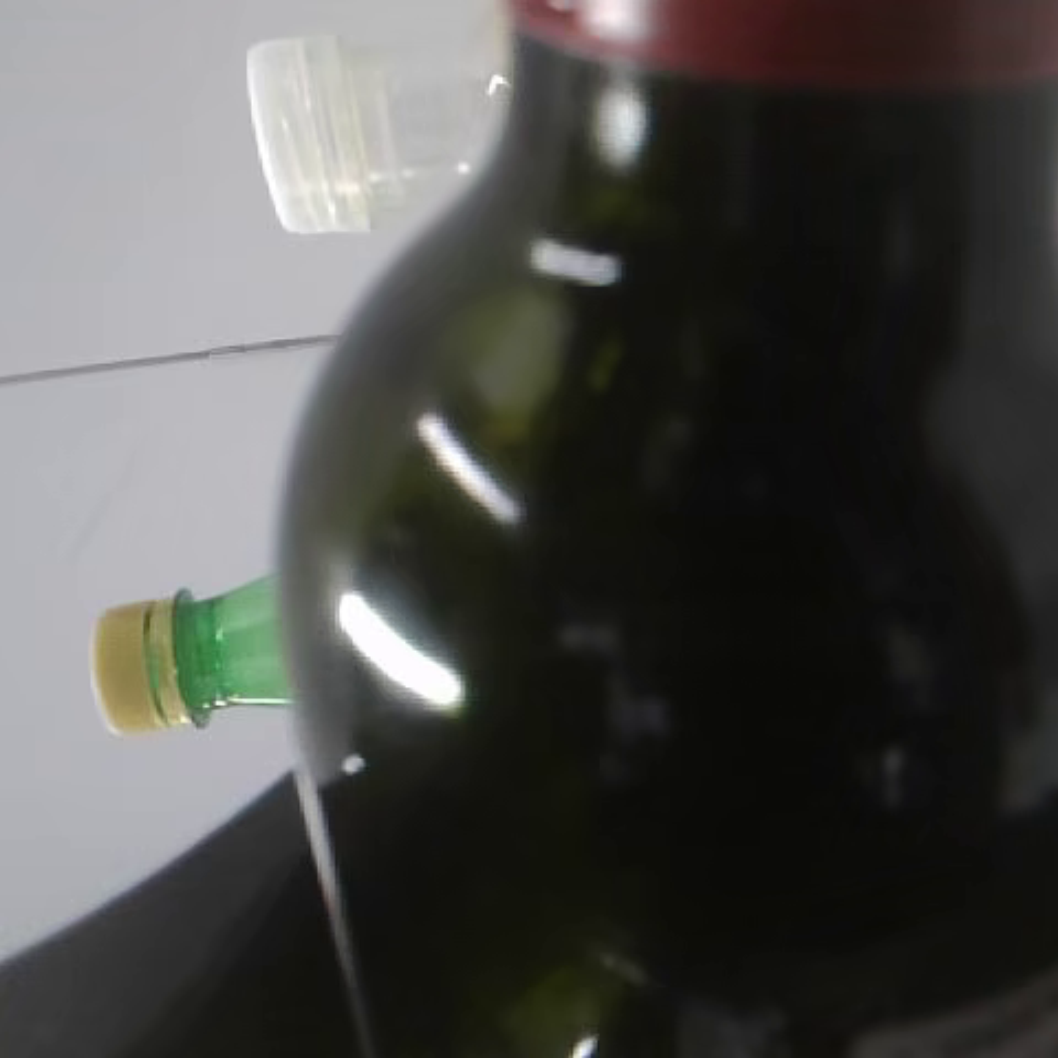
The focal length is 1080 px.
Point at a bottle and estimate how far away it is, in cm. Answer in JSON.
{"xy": [181, 660], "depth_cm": 25.0}
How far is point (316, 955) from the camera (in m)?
0.089
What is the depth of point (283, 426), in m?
0.445
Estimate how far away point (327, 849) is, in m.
0.090
